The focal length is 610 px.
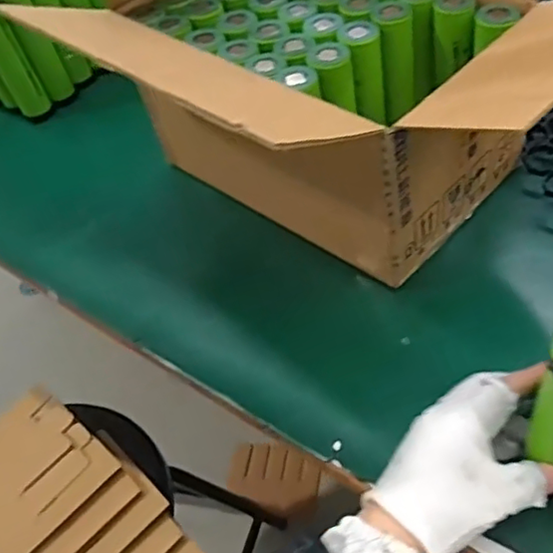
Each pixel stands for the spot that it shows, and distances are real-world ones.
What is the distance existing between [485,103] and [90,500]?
23.50 inches

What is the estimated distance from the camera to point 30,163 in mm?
726

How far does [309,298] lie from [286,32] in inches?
8.84

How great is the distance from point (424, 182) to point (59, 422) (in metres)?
0.572

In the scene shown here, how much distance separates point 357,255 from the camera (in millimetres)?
519

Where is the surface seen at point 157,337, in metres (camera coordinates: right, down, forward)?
(-0.094, 0.051, 0.524)

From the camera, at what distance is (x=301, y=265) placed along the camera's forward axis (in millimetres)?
595

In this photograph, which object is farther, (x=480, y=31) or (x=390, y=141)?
(x=480, y=31)

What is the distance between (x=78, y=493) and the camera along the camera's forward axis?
71.5cm

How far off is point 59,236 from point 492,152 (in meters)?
0.423

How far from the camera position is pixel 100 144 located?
2.442 feet

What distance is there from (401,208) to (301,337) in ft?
0.522

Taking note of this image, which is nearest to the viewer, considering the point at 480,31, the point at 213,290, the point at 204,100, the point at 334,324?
the point at 204,100

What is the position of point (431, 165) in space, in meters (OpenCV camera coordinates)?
(0.115, -0.080, 0.443)

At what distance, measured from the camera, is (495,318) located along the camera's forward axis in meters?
0.486

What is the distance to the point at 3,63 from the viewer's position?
2.351ft

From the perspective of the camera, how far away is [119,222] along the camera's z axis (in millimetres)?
662

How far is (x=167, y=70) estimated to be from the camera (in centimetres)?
41.5

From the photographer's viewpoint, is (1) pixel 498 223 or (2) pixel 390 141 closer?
(2) pixel 390 141

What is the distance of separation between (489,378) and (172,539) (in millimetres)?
438

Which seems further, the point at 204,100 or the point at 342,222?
the point at 342,222

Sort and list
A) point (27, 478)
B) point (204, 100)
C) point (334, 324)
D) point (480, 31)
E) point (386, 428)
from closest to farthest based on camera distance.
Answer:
point (204, 100)
point (386, 428)
point (480, 31)
point (334, 324)
point (27, 478)

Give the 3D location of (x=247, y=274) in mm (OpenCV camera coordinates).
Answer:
(-24, -1, 599)
